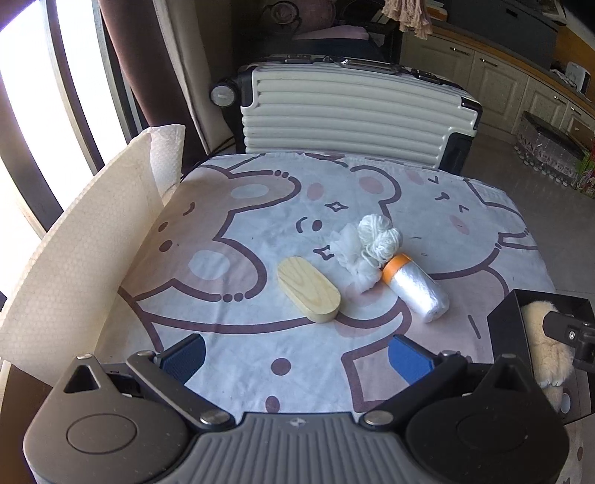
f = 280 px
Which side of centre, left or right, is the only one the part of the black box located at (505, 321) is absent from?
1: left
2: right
1
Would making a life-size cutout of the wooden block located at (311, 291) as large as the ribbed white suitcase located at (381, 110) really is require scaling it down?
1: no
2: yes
1
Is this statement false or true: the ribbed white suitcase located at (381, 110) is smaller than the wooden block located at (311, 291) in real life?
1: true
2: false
2
